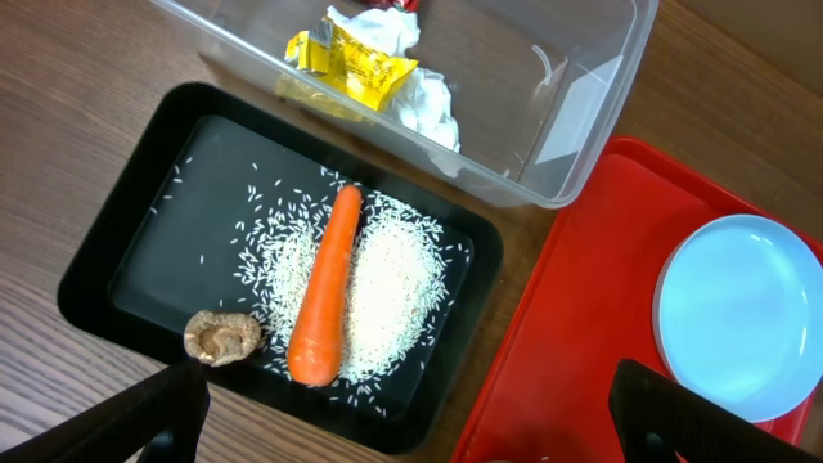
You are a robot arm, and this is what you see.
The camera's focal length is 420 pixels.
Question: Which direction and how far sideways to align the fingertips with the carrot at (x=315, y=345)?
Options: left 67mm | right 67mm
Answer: left 67mm

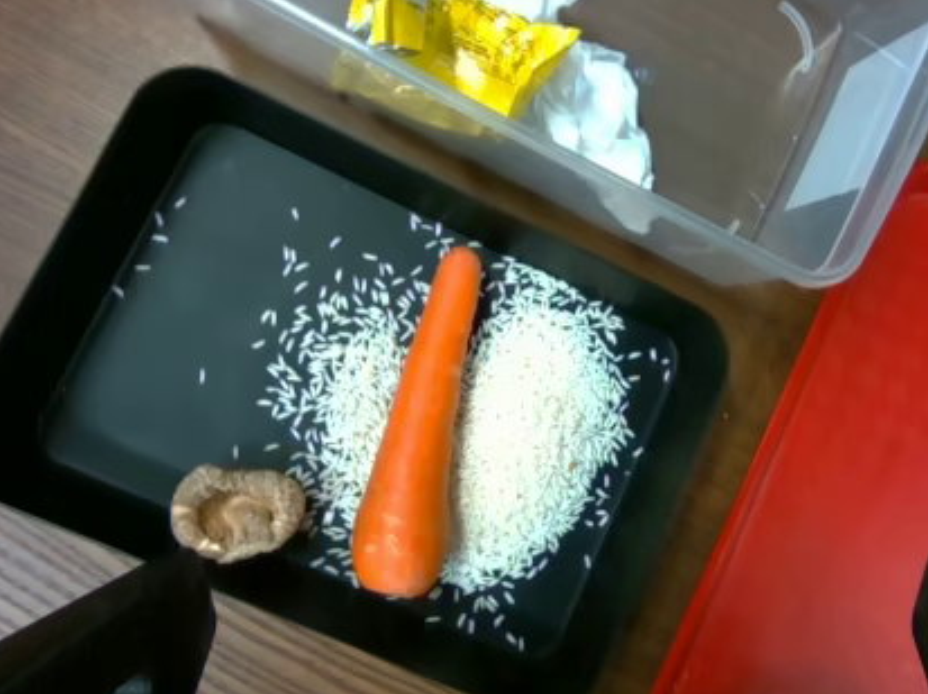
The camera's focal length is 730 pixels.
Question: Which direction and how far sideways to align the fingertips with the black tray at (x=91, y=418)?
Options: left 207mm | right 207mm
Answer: left 207mm

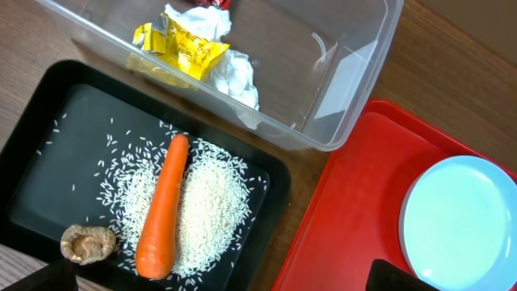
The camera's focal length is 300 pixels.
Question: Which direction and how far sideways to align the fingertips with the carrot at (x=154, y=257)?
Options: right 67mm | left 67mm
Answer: left 67mm

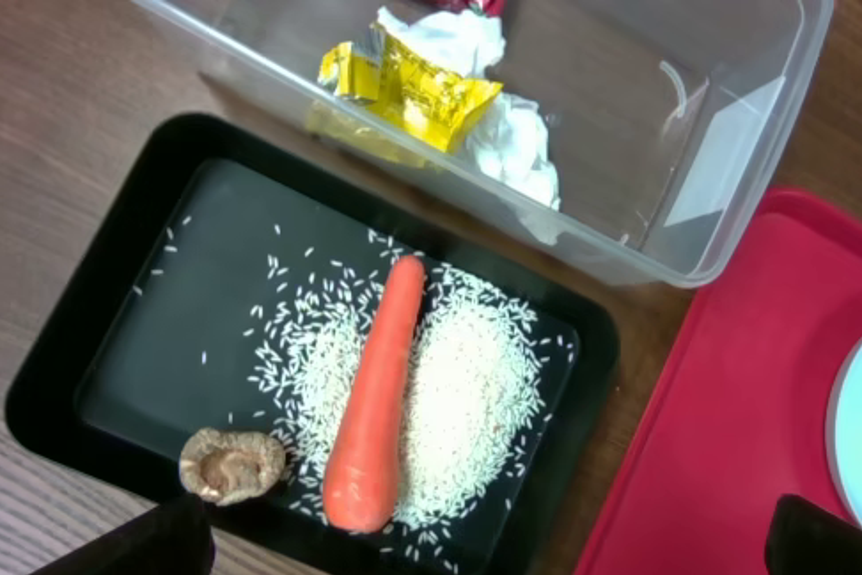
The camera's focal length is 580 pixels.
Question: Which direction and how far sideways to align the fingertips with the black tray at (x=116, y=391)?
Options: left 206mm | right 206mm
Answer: left 206mm

